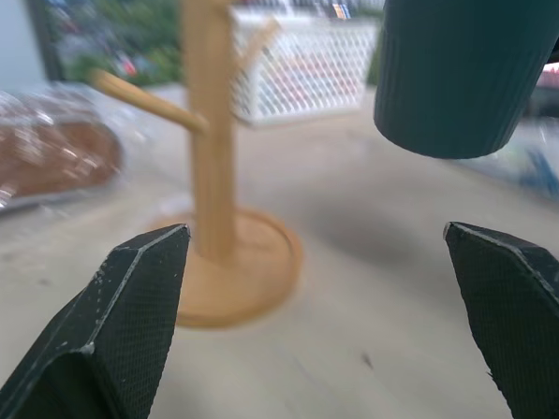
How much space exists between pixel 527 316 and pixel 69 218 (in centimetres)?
33.4

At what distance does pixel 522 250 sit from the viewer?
2.82 inches

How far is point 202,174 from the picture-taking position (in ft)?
0.756

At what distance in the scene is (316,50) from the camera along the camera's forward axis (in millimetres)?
518

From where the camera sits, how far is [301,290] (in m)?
0.251

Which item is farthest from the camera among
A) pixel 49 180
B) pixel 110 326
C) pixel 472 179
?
pixel 472 179

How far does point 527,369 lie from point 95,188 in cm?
32.5

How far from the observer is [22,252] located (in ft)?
0.918

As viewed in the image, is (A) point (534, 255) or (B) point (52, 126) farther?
(B) point (52, 126)

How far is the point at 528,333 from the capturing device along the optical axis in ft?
0.218

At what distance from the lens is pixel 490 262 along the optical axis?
0.079 m

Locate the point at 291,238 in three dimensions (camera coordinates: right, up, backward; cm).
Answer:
(0.9, -2.3, -28.7)

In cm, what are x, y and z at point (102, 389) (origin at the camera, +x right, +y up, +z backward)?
(-2.8, -2.9, -5.9)

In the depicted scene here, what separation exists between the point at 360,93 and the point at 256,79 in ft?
0.708

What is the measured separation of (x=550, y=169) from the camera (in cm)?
41.5

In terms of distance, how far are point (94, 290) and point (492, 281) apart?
0.079m

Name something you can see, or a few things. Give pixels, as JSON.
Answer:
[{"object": "pale counter", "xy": [360, 296]}]

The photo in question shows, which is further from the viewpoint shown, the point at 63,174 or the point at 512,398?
the point at 63,174
